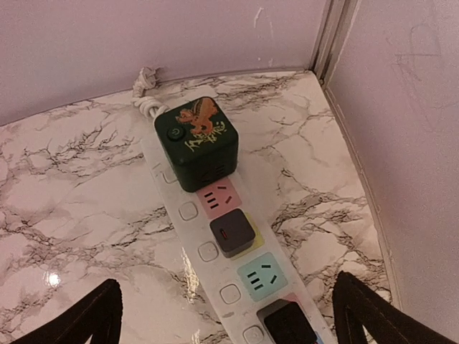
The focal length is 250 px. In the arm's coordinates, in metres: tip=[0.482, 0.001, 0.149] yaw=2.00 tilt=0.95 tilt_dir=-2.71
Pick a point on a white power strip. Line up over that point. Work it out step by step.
White power strip: at (238, 294)
Spot straight below the gripper: (227, 294)
Error right in the image ≈ 0.010 m
Error up in the image ≈ 0.000 m
Image right, in the arm's axes = (cos(yaw), sin(yaw)) = (cos(2.00), sin(2.00)) = (-0.416, 0.909)
Image up, in the arm's axes = (-sin(yaw), cos(yaw)) = (-0.909, -0.416)
Move = error right × image right + error up × image up = 0.010 × (-0.416, 0.909) + 0.000 × (-0.909, -0.416) = (-0.004, 0.009) m
Target = tip + move = (0.482, 0.001) + (-0.004, 0.009) = (0.478, 0.010) m
Length of the move = √((-0.004)² + 0.009²) = 0.010 m
Already lined up (within 0.02 m)? 0.010 < 0.02, so yes
